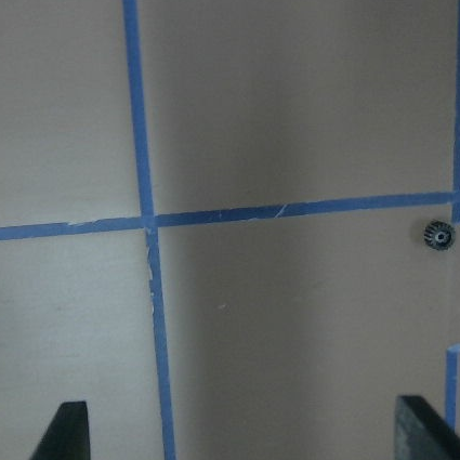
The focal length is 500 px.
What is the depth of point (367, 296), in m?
0.40
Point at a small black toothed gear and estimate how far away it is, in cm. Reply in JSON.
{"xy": [439, 233], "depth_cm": 39.0}
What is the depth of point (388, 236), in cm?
39.4
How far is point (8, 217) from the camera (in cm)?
38.5
